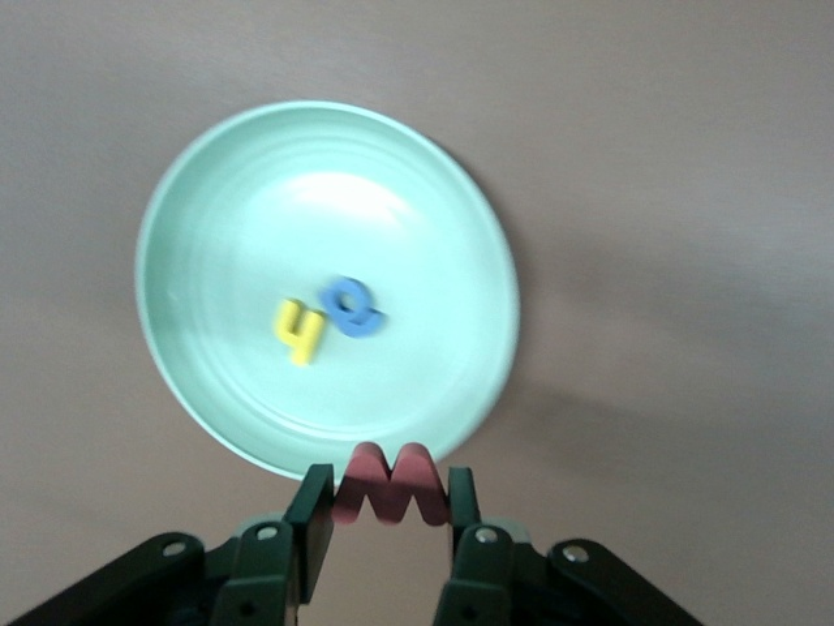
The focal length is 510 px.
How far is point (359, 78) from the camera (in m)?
0.251
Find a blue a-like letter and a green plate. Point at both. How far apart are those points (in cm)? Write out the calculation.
Blue a-like letter: at (353, 309), depth ≈ 27.5 cm
Green plate: at (392, 196), depth ≈ 25.5 cm
Offset in the image plane ≈ 6.1 cm
Depth offset = 27.5 - 25.5 = 2.0 cm
Total distance = sqrt(offset in the image plane^2 + depth offset^2) = sqrt(6.1^2 + 2.0^2) = 6.4 cm
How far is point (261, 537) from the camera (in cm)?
11.5
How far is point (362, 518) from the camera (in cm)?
31.6
